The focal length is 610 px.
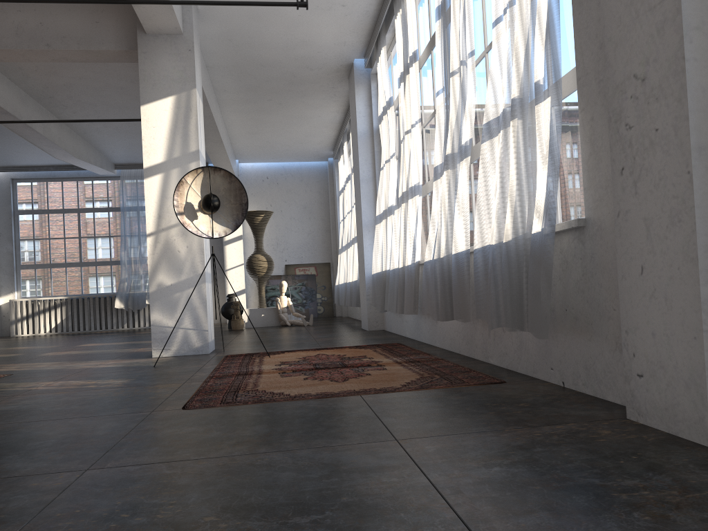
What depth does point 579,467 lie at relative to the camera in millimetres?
1844

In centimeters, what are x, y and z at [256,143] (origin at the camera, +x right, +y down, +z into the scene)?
(-273, -298, 1345)

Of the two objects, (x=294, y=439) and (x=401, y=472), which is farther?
(x=294, y=439)

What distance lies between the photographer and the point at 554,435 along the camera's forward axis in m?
2.24

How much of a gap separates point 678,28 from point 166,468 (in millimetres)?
2267

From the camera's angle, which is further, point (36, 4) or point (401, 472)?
point (36, 4)

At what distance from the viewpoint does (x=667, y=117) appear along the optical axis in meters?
2.11

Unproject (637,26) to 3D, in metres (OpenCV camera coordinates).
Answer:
(0.95, -0.93, 2.25)

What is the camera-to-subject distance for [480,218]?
12.8 ft

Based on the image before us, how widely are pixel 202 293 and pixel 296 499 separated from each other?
519 cm

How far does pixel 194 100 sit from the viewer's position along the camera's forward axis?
6.64 m

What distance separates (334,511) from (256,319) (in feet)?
35.1

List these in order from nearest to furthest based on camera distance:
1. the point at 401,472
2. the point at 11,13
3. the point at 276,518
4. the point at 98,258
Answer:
the point at 276,518 → the point at 401,472 → the point at 11,13 → the point at 98,258

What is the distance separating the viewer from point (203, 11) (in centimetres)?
719

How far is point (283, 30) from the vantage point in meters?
7.82

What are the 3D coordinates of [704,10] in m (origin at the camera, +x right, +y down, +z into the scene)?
(1.07, -0.89, 2.02)

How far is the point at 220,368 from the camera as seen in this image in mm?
5071

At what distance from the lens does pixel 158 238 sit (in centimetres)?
654

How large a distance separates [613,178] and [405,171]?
4094 millimetres

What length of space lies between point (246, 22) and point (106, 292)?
31.1 ft

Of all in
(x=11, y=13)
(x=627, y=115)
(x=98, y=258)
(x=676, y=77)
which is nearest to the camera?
(x=676, y=77)

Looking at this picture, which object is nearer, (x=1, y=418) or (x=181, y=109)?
(x=1, y=418)

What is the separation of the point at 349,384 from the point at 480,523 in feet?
7.64
